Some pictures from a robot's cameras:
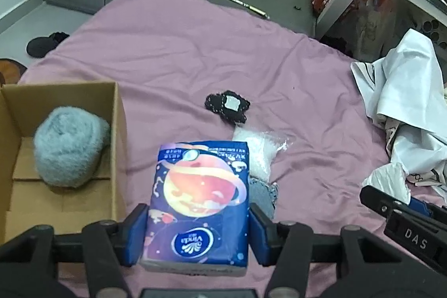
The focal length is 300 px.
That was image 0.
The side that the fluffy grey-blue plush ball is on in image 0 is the left.
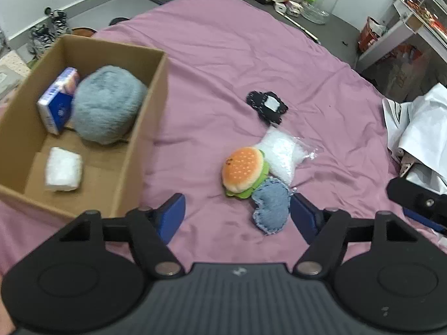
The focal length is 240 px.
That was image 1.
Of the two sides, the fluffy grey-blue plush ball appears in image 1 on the left.
